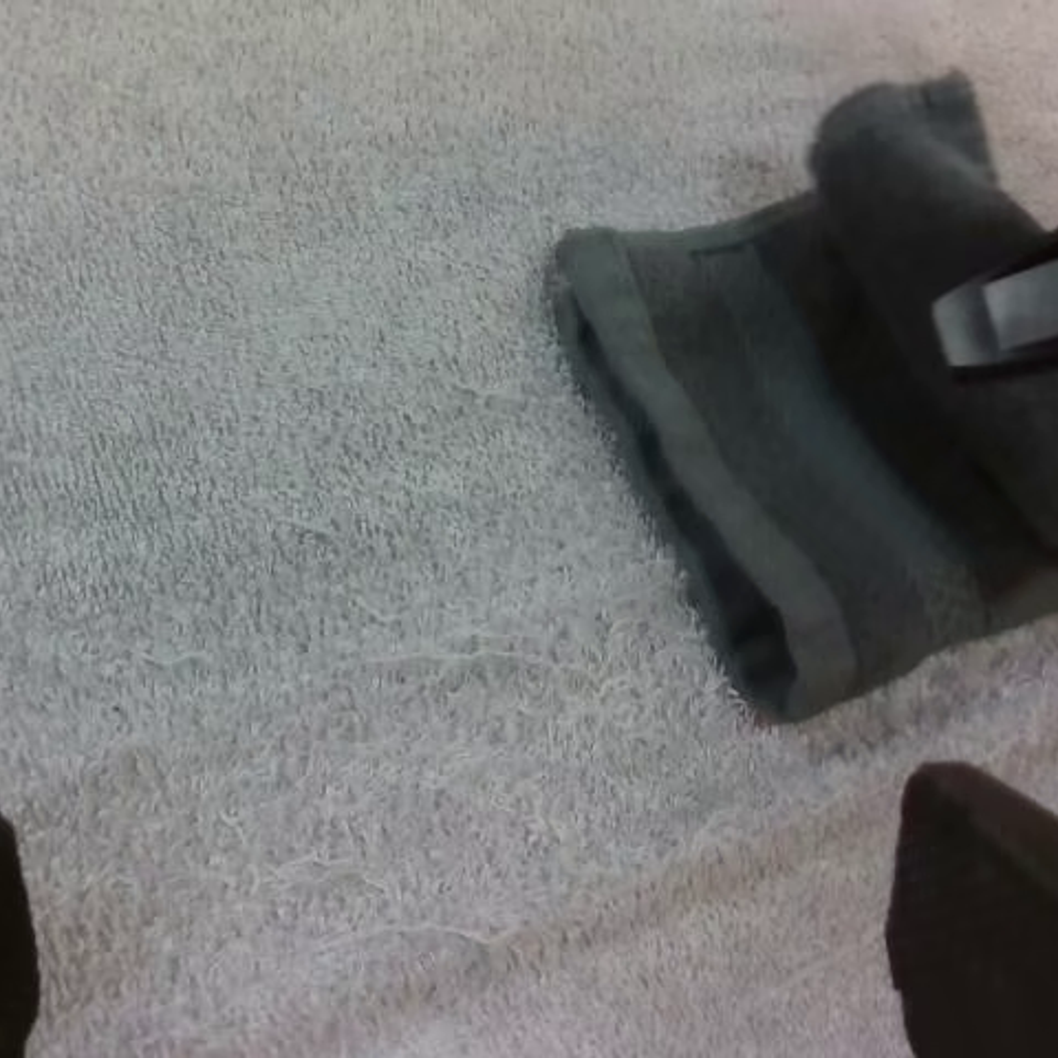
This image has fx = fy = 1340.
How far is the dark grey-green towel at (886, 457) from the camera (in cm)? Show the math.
Actual size ~ 12.1 cm
Edges: (765, 210), (973, 636)
Size in the image = sqrt((973 - 765)**2 + (636 - 210)**2) = 474 px
Distance = focal length * actual size / size in the image = 1340 * 12.1 / 474 = 34.2 cm
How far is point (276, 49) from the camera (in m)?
0.32
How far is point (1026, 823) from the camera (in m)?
0.08
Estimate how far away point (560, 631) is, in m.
0.29
